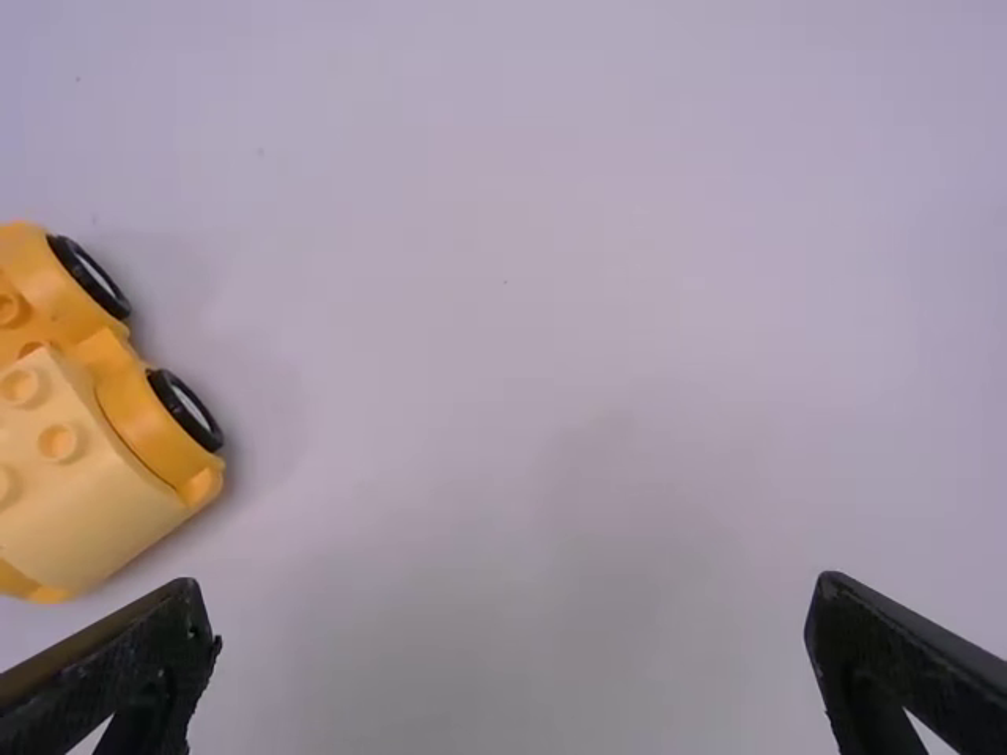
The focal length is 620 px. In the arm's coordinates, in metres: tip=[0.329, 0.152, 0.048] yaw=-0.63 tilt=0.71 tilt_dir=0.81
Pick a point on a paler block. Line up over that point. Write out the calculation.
Paler block: at (70, 474)
Spot straight below the gripper: (477, 580)
Offset right in the image: about -0.095 m
Offset up in the image: about 0.026 m
Image right, in the arm's axes = (cos(yaw), sin(yaw)) = (cos(-0.63), sin(-0.63)) = (0.808, -0.589)
Image up, in the arm's axes = (-sin(yaw), cos(yaw)) = (0.589, 0.808)
Move = offset right * image right + offset up * image up = -0.095 * (0.808, -0.589) + 0.026 * (0.589, 0.808) = (-0.061, 0.077) m
Goal = tip + move = (0.329, 0.152) + (-0.061, 0.077) = (0.268, 0.229) m
Distance to move = sqrt((-0.061)^2 + 0.077^2) = 0.098 m
Lined up already (within 0.02 m)? 0.098 >= 0.02, so no
